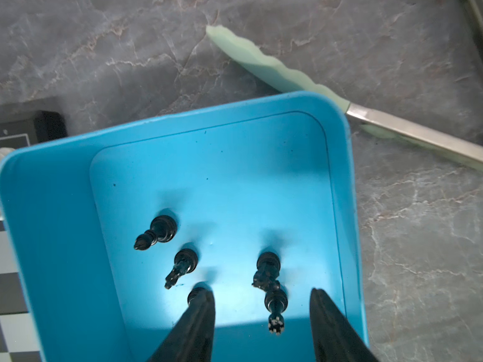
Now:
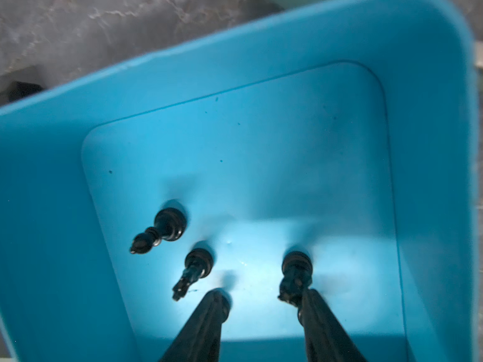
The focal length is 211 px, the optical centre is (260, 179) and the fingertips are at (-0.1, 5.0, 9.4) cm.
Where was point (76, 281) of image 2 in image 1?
[82, 275]
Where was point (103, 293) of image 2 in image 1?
[101, 287]
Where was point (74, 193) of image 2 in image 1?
[83, 202]
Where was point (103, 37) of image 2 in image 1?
[116, 79]
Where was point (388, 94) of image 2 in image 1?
[327, 136]
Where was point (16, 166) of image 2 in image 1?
[43, 180]
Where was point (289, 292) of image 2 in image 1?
[260, 280]
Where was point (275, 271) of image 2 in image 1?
[248, 267]
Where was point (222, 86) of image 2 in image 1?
[209, 125]
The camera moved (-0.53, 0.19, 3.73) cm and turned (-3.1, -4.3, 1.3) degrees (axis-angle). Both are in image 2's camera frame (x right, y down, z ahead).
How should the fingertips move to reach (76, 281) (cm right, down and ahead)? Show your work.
Match in image 1: (82, 275)
Lens distortion: small
Corrected for the turn = (82, 275) rotated by (3.1, 4.3, -1.3) degrees = (113, 260)
Parallax in x = 113 − 76 = 37 px
Pixels from centre = 113 − 260 = -147 px
Depth = (focal length × move right − pixels from centre × move ahead) ÷ parallax = (211 × (-0.53) − (-147) × 3.73) ÷ 37 = (-111.83 − (-548.31)) ÷ 37 = 436.48 ÷ 37 = 11.8 cm
Right of the camera ≈ -10.3 cm
Down from the camera ≈ 5.4 cm
Offset = (right, down, depth) − fingertips = (-10.3, 5.4, 11.8) − (-0.1, 5.0, 9.4) = (-10.2, 0.4, 2.4) cm
Between the fingers? no
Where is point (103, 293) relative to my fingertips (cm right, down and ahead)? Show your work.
Match in image 1: (101, 287)
Lens distortion: small
Corrected for the turn = (101, 287) rotated by (3.1, 4.3, -1.3) degrees = (130, 271)
Parallax in x = 130 − 103 = 27 px
Pixels from centre = 130 − 260 = -130 px
Depth = (focal length × move right − pixels from centre × move ahead) ÷ parallax = (211 × (-0.53) − (-130) × 3.73) ÷ 27 = (-111.83 − (-484.9)) ÷ 27 = 373.07 ÷ 27 = 13.8 cm
Right of the camera ≈ -10.3 cm
Down from the camera ≈ 7.0 cm
Offset = (right, down, depth) − fingertips = (-10.3, 7.0, 13.8) − (-0.1, 5.0, 9.4) = (-10.2, 2.0, 4.4) cm
Between the fingers? no
